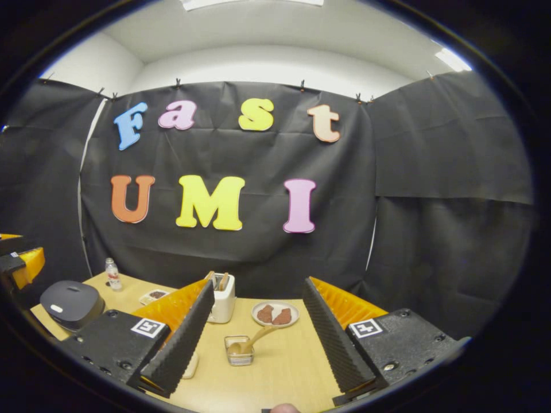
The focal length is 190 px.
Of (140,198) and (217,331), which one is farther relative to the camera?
(140,198)

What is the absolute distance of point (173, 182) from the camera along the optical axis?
88.9 centimetres

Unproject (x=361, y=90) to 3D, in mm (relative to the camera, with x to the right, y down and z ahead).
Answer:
(687, -1008, 1039)

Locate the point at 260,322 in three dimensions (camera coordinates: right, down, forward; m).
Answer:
(-0.044, 0.496, 0.575)

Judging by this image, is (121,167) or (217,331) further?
(121,167)

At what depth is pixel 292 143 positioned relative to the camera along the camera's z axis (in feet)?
3.252

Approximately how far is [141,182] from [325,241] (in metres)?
1.083

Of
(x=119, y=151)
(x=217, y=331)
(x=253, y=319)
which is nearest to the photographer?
(x=217, y=331)

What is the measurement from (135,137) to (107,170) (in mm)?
293

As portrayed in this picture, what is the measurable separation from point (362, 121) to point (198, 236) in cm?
128.3

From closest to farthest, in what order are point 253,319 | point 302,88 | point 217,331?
point 217,331, point 253,319, point 302,88

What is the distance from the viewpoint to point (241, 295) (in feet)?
2.975

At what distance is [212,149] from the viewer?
3.060 ft

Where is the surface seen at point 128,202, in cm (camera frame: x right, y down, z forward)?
(-82.5, -3.3, 80.6)

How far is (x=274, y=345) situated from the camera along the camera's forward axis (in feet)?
1.477

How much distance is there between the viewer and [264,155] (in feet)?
3.216

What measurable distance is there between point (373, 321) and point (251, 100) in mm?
1222

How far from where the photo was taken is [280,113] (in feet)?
3.247

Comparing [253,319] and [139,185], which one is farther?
[139,185]

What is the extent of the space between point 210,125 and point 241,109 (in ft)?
0.728

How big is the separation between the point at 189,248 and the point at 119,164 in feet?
2.407

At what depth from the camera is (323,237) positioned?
3.155 ft

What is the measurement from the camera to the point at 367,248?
0.966 meters
